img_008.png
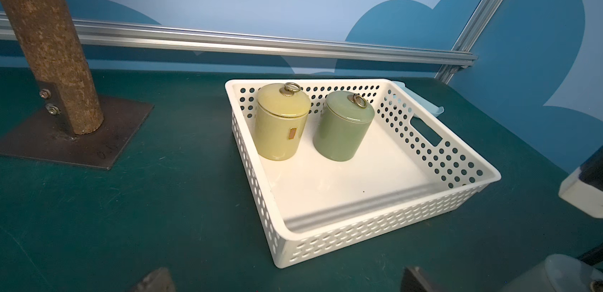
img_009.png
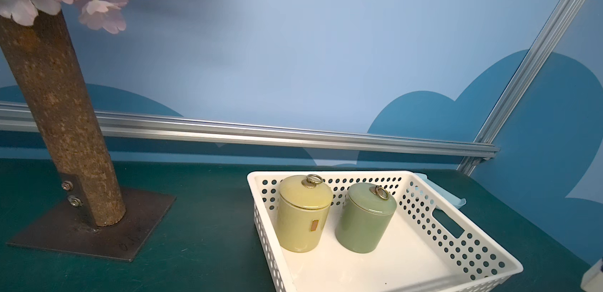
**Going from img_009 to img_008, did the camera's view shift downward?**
yes

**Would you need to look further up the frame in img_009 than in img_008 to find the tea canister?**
no

